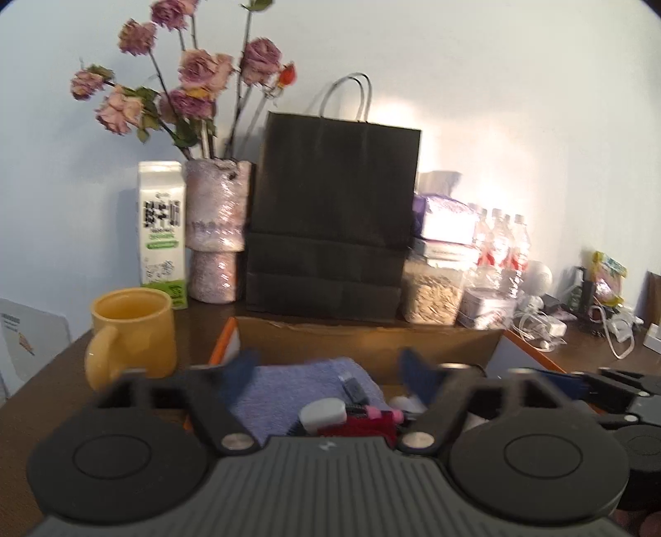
[request] The black bag at <329, 234> is how far from the camera?
a: 24.8 centimeters
b: 48.1 centimeters
[reply] b
[request] The yellow mug at <131, 321> is how far from the camera?
a: 44.8 centimeters
b: 24.1 centimeters
[reply] b
[request] The box at <161, 189> is how far from the camera?
a: 83.7 centimeters
b: 39.3 centimeters
c: 57.4 centimeters
d: 27.0 centimeters
[reply] b
[request] The purple cloth at <269, 405> is how far from the camera?
a: 18.6 centimeters
b: 31.0 centimeters
[reply] a
[request] Any idea how wide the black bag at <329, 234> is?
a: 6.7 centimeters
b: 48.9 centimeters
c: 12.9 centimeters
d: 25.2 centimeters
[reply] d
